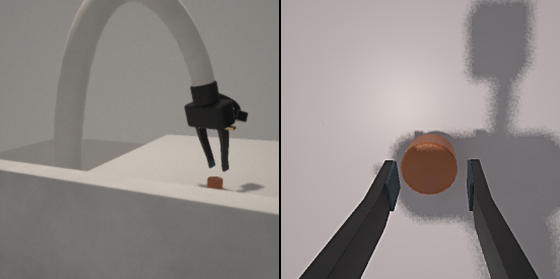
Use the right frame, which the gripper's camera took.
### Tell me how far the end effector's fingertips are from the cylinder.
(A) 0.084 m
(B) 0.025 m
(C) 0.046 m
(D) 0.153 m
B

